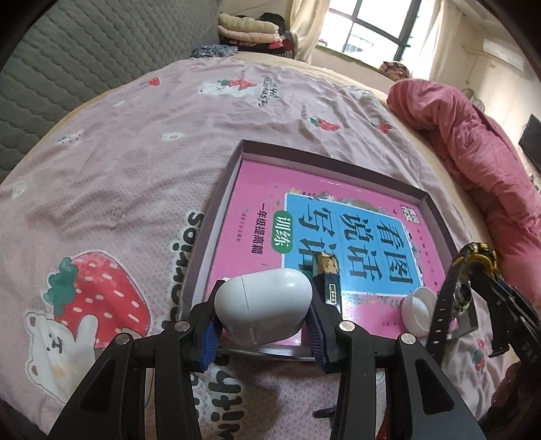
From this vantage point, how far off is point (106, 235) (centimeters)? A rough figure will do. 16 cm
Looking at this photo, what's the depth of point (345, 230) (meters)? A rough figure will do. 0.22 m
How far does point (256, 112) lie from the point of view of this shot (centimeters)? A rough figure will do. 36 cm
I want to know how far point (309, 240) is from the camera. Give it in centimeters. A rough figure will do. 20 cm
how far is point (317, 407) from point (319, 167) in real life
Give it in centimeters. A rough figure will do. 27 cm
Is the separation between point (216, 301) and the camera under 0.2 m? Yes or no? yes
